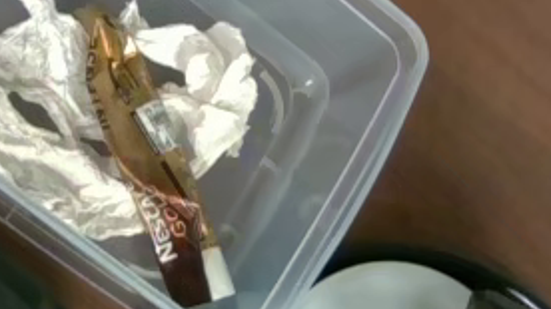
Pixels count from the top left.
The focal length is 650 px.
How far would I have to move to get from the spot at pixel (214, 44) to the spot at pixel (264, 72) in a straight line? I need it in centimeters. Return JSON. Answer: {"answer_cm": 5.0}
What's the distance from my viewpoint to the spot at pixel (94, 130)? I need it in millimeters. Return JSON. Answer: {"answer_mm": 343}
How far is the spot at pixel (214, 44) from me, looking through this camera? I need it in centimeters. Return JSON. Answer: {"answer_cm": 36.8}
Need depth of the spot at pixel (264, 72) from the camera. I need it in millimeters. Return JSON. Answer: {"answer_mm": 409}
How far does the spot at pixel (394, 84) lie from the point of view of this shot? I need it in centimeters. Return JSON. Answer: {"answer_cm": 33.2}
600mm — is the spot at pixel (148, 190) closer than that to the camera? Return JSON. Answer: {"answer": true}
